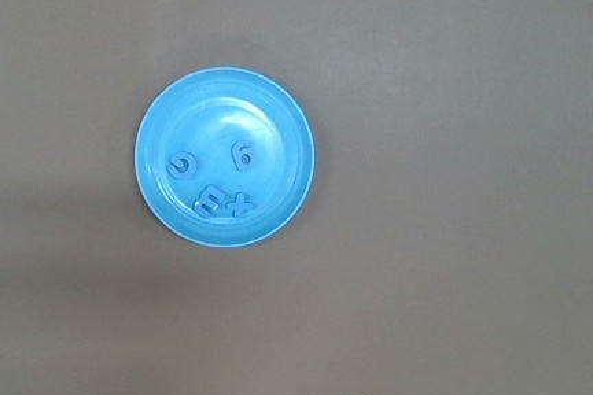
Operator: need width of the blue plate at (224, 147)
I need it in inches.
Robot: It's about 7.7 in across.
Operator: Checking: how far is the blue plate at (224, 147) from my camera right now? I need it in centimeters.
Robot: It's roughly 60.0 cm from the lens.
